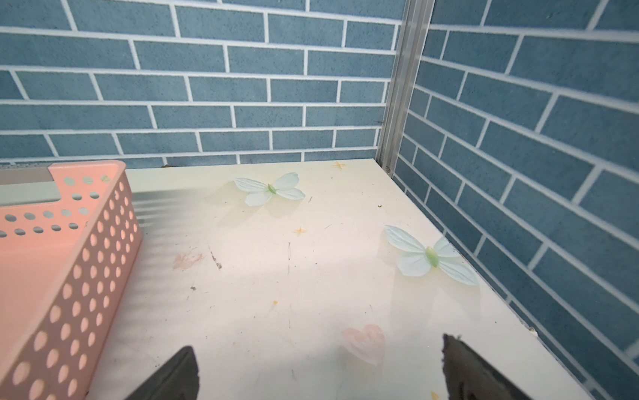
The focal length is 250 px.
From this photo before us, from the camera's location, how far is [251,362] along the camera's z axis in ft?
0.63

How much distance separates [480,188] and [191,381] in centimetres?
38.0

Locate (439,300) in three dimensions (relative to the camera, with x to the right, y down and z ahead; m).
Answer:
(0.122, 0.096, 0.256)

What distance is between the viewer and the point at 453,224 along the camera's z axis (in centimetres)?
39.8

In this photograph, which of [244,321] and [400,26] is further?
[400,26]

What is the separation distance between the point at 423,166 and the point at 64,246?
510 millimetres

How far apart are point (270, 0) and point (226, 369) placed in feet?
1.38

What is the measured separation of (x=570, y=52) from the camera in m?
0.25

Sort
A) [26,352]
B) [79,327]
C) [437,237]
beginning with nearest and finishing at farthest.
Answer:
[26,352] < [79,327] < [437,237]

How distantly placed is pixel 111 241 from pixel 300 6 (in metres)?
0.37

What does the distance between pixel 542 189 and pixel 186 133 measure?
0.50 meters

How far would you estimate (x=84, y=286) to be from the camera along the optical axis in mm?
168

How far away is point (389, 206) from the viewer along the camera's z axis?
391 millimetres

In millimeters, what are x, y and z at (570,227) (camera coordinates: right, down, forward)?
(244, 25, 248)

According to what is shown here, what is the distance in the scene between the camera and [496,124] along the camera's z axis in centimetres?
32.1

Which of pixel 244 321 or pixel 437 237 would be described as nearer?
pixel 244 321

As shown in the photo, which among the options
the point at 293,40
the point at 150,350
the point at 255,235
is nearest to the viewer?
the point at 150,350

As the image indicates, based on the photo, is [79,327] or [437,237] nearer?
[79,327]

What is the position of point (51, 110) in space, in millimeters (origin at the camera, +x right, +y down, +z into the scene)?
(-405, -125, 378)

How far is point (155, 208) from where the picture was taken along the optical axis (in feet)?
1.10

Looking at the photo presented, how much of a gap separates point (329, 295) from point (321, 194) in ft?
0.59

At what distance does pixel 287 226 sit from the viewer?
330mm

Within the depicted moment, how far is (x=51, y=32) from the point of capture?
33.7 cm
